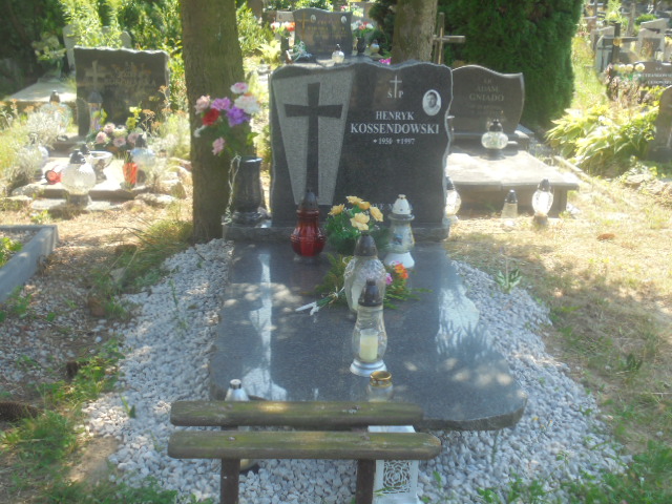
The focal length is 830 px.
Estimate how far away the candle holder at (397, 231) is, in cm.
357.0
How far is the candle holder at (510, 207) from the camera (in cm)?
527.2
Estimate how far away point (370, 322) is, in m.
2.551
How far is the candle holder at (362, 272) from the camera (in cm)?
300.0
